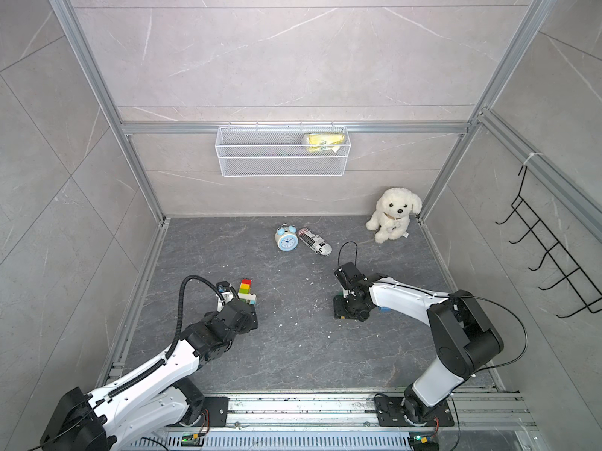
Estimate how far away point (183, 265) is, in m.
1.07
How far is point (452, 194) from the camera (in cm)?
107.4
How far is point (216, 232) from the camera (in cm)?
118.1
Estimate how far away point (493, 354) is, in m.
0.48
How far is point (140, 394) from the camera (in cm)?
45.8
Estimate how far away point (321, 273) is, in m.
1.05
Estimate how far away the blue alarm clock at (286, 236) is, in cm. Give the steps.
Endpoints: (286, 222), (286, 251)
Actual size ≈ 11.7 cm
Size in the image = 251 − 222 = 29 px
Focal length ≈ 270 px
Distance from the camera = focal length × actual size / size in the image = 270 × 11.7 / 29 = 108.9 cm
